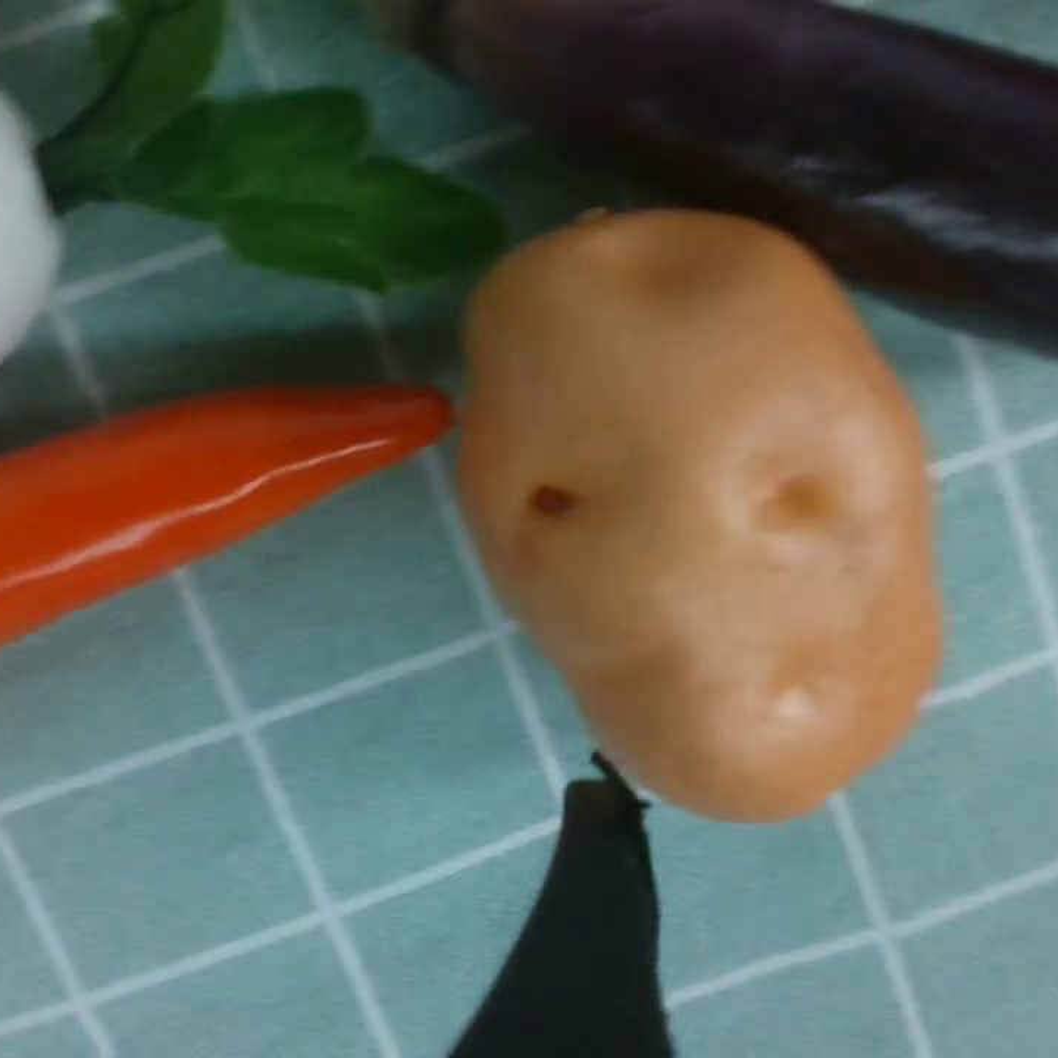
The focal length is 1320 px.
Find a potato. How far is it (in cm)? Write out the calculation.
Location: (695, 468)
Edge pixels: (543, 236), (870, 766)
Size in pixels = sqrt((870 - 543)**2 + (766 - 236)**2) = 623 px
Real size ~ 8.7 cm
Distance from the camera = focal length * real size / size in pixels = 1320 * 8.7 / 623 = 18.4 cm
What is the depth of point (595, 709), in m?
0.186
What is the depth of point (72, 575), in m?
0.204
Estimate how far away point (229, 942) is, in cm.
24.0
